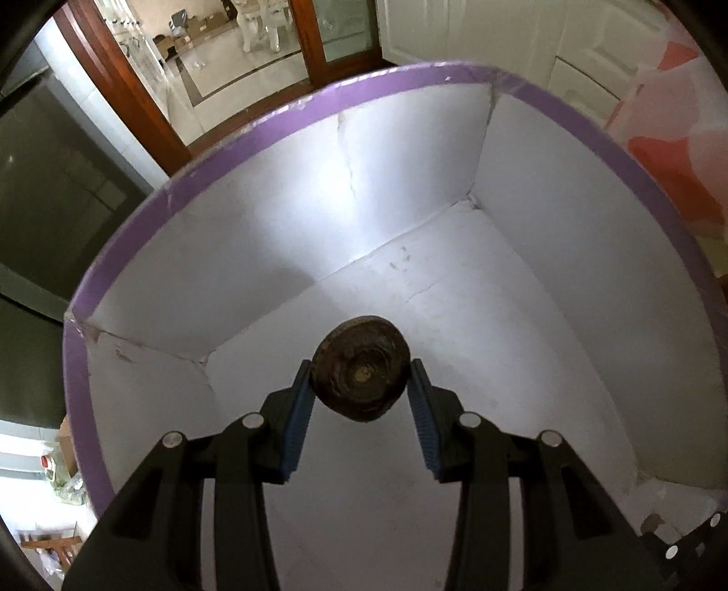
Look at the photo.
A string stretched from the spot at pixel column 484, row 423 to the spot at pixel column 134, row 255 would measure 5.7 inches.
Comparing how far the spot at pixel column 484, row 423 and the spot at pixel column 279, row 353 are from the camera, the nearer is the spot at pixel column 484, row 423.
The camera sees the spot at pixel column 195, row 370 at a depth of 6.4 inches.
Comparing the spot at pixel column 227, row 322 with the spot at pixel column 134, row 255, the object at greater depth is the spot at pixel column 227, row 322.
